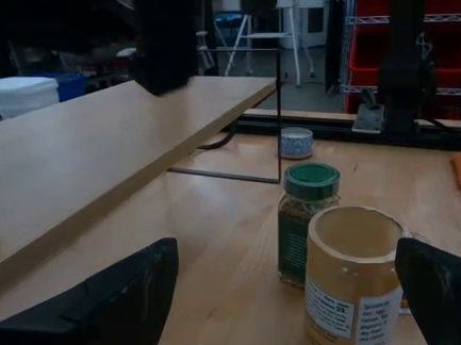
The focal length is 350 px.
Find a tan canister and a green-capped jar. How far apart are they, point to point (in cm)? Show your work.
Tan canister: pixel (354, 291), depth ≈ 18.8 cm
Green-capped jar: pixel (311, 179), depth ≈ 27.5 cm
Offset in the image plane ≈ 6.6 cm
Depth offset = 27.5 - 18.8 = 8.7 cm
Total distance = √(offset in the image plane² + depth offset²) = √(6.6² + 8.7²) = 10.9 cm
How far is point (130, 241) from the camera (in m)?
0.40
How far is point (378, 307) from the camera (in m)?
0.19
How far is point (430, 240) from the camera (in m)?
0.38
